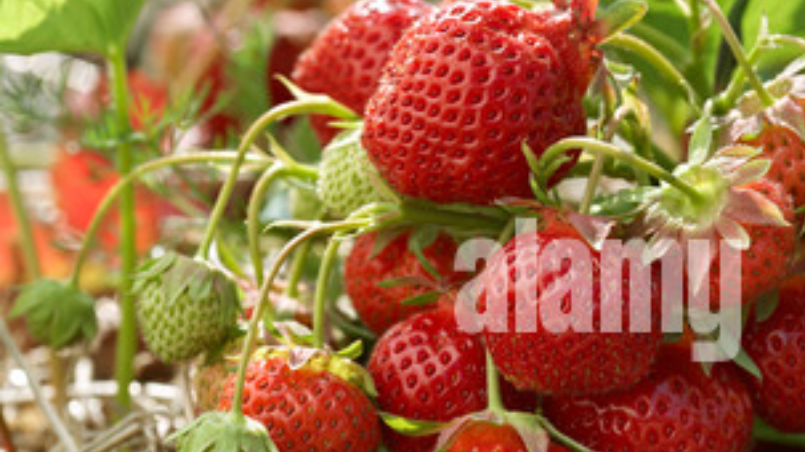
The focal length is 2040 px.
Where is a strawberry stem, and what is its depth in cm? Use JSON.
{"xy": [126, 229], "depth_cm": 40.9}
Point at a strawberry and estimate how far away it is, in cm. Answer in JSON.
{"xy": [482, 94], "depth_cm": 33.6}
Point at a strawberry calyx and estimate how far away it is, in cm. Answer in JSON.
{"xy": [511, 418], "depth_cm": 33.7}
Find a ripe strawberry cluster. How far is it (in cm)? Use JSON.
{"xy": [553, 304], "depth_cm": 32.7}
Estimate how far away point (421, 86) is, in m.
0.338
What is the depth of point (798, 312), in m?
0.357
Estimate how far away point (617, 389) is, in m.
0.346
